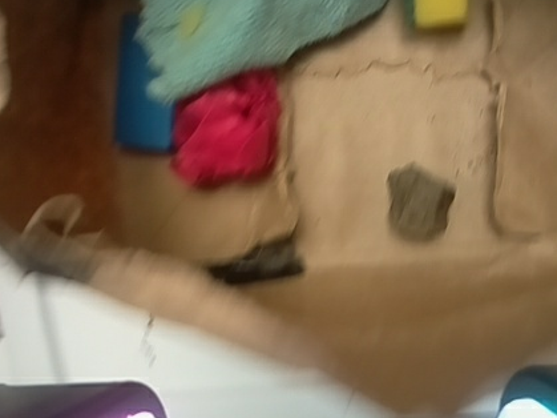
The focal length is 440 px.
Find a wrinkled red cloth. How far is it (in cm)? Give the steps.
Pixel: (226, 125)
Edges: (174, 129), (277, 129)
Apparent size = 277 - 174 = 103 px
Actual size ~ 4.3 cm
Depth = focal length * actual size / apparent size = 440 * 4.3 / 103 = 18.4 cm
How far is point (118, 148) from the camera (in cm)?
21.3
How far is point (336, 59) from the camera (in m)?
0.21
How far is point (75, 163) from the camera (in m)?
0.20
